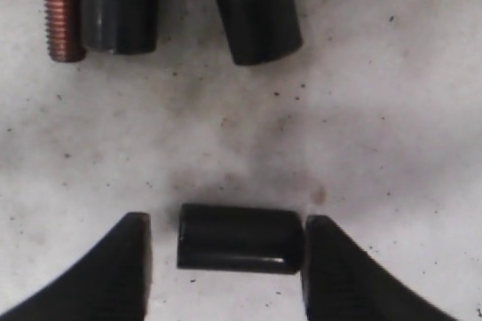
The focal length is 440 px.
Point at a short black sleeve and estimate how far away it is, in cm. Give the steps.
Position in the image: (241, 238)
Edge pixels: (179, 235), (305, 242)
Size in pixels = sqrt((305 - 179)^2 + (242 - 235)^2) = 126 px
True size ≈ 3.5 cm
Distance = focal length * true size / size in pixels = 440 * 3.5 / 126 = 12.2 cm
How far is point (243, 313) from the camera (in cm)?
14.5
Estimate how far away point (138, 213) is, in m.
0.12
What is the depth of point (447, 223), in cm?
13.8
